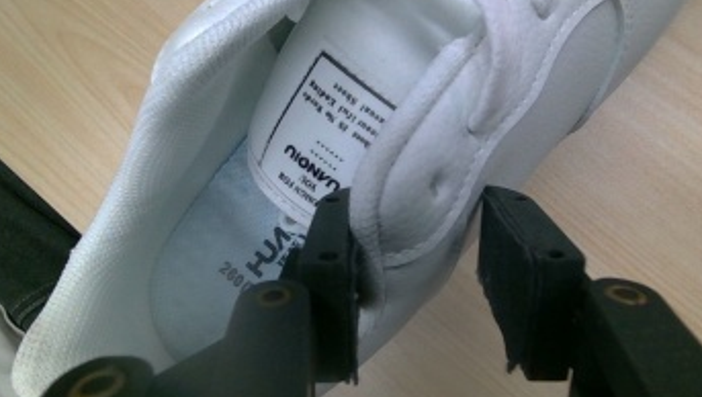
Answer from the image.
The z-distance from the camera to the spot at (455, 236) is 0.10 meters.
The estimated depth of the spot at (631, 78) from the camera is 0.16 meters.
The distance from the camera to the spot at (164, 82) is 0.10 meters.
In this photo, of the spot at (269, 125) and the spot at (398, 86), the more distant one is the spot at (269, 125).
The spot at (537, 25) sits 0.10 meters from the camera.
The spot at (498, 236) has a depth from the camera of 0.09 meters.
